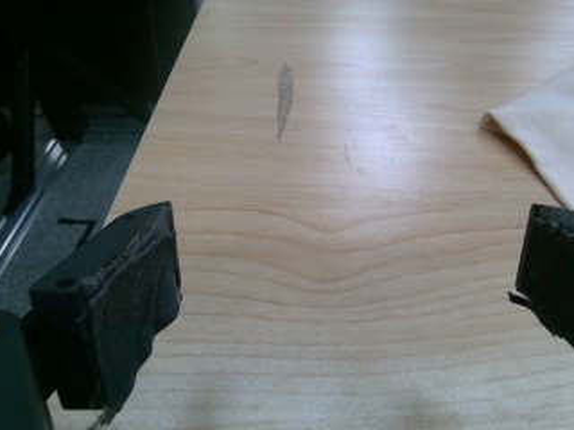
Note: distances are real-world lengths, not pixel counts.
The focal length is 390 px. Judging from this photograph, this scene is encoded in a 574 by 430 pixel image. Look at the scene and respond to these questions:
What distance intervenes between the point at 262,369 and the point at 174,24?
1.081 m

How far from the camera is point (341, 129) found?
21.5 cm

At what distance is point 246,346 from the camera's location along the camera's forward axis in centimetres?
12.6

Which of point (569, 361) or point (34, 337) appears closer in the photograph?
point (34, 337)

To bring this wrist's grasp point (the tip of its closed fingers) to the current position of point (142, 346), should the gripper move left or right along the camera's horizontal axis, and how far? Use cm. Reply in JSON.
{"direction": "left", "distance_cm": 4.5}

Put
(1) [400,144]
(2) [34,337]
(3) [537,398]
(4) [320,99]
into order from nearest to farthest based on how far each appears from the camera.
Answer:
(2) [34,337], (3) [537,398], (1) [400,144], (4) [320,99]

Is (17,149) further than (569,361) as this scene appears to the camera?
Yes

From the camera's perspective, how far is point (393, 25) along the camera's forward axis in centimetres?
33.1

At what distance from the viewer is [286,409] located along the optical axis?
11.3 cm

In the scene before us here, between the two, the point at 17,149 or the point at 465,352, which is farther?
the point at 17,149

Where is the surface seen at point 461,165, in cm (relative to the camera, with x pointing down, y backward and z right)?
(-2.5, -19.6, 9.0)

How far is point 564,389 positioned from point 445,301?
43mm

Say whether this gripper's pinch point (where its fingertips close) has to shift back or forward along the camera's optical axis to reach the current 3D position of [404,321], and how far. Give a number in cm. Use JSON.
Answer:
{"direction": "forward", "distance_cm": 2.0}

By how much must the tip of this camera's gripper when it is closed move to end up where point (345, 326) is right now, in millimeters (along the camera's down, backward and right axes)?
(31, -19, 4)

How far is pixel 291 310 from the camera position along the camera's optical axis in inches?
5.33

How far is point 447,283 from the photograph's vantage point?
14.4 centimetres

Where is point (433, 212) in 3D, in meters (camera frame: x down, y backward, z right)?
(-0.001, -0.171, 0.066)

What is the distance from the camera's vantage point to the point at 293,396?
115mm

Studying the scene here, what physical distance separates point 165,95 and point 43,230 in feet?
3.072

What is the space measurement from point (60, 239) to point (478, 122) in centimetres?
101.0

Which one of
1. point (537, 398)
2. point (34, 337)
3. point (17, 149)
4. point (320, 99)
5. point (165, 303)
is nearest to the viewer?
point (34, 337)

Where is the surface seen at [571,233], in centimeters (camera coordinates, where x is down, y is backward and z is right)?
(0.4, -7.6, 5.8)

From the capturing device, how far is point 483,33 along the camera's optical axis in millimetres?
329

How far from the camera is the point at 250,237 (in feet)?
0.520

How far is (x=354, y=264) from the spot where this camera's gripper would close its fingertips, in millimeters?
41

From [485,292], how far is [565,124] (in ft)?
0.410

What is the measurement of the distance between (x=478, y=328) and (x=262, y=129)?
0.467 feet
